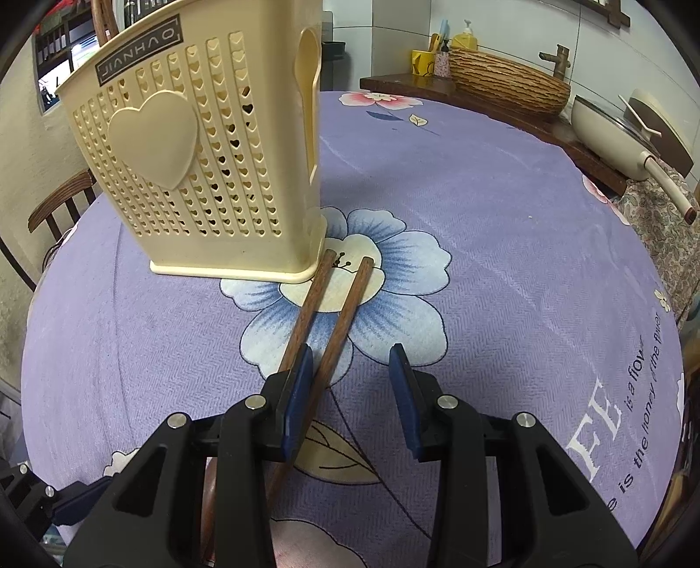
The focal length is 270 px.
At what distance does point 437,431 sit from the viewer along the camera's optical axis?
68 millimetres

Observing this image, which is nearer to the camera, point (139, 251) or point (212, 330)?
point (212, 330)

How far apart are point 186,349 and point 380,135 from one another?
0.305m

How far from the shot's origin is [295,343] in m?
0.131

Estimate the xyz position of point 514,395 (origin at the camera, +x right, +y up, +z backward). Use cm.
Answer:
(8.3, -5.7, -10.8)

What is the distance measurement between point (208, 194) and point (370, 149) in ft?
0.692

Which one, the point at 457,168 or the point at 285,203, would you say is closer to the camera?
the point at 285,203

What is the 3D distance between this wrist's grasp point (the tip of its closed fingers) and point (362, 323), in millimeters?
20

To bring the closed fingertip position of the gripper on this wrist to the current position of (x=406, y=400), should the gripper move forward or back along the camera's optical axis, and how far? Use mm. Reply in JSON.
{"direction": "back", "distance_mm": 47}

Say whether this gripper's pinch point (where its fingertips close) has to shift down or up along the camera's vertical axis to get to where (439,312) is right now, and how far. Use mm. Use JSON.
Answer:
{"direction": "up", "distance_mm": 20}

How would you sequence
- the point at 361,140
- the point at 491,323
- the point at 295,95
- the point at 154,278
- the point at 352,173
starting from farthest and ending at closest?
1. the point at 361,140
2. the point at 352,173
3. the point at 154,278
4. the point at 491,323
5. the point at 295,95

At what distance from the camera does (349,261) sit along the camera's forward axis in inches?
6.63

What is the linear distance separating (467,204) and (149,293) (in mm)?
257

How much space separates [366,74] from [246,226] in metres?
0.864

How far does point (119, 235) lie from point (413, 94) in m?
0.734

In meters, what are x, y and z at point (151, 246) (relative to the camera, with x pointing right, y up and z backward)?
(-0.134, 0.024, -0.145)

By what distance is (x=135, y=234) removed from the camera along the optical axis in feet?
0.442

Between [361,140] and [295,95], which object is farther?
[361,140]

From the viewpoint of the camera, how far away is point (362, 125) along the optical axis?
31.8 cm

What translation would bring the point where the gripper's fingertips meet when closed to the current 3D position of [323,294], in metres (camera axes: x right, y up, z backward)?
(-0.016, 0.029, -0.024)

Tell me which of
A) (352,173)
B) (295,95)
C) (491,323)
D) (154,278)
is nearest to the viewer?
(295,95)

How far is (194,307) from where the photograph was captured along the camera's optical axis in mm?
146

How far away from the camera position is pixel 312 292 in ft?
0.490

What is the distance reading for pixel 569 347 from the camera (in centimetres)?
11.9

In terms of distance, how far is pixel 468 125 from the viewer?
0.347 metres

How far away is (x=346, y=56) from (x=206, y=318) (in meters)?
0.936

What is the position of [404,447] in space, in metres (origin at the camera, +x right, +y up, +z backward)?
(0.024, -0.073, -0.101)
